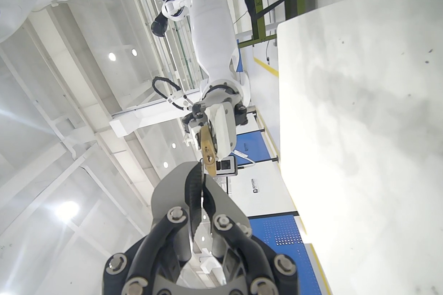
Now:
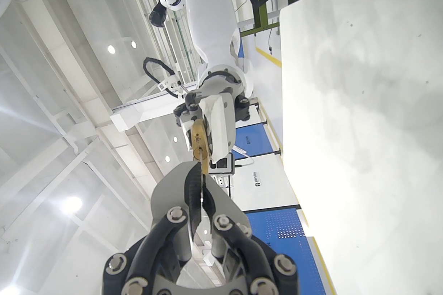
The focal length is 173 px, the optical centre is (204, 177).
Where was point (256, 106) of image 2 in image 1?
[254, 114]
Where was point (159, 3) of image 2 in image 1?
[160, 13]
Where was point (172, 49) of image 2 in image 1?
[171, 57]
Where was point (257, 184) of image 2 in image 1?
[255, 191]
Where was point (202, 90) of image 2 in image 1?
[206, 101]
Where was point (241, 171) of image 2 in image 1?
[239, 178]
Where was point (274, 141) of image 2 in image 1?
[271, 148]
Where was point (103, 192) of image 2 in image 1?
[100, 198]
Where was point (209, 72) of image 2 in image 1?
[210, 86]
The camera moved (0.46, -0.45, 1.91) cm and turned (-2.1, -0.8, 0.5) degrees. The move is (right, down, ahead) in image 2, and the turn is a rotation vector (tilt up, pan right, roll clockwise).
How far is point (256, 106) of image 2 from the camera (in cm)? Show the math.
In image 1: (254, 114)
Lens distortion: small
Corrected for the turn = (254, 114) rotated by (2.1, 0.8, -0.5) degrees = (257, 106)
Shift in x = 257 - 256 = 1 px, too small to triangulate
Estimated depth: about 531.1 cm
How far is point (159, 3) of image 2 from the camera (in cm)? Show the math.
In image 1: (160, 13)
Lens distortion: too large to triangulate
Estimated depth: about 193.4 cm
